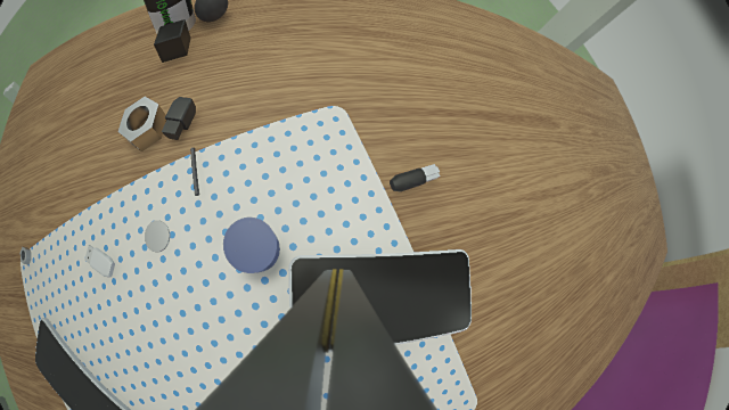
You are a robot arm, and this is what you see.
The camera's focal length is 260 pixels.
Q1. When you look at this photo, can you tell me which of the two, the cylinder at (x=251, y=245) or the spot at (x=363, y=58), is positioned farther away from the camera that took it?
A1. the spot at (x=363, y=58)

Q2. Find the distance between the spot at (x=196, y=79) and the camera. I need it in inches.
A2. approx. 7.4 in

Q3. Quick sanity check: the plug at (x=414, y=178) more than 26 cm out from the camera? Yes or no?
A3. no

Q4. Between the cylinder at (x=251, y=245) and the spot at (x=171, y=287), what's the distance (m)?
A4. approx. 0.081 m

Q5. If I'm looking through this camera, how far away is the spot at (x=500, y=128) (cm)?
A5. approx. 26.6 cm

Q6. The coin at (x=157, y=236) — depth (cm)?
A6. approx. 14.9 cm

